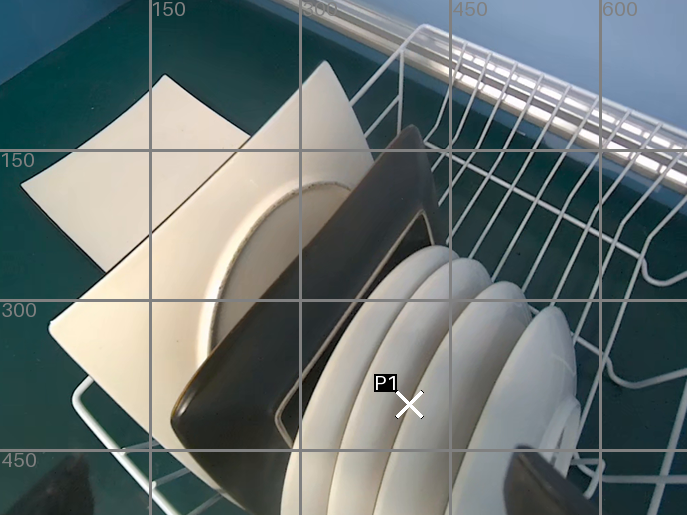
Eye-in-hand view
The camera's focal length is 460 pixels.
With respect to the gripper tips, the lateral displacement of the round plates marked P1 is 6 cm to the right.
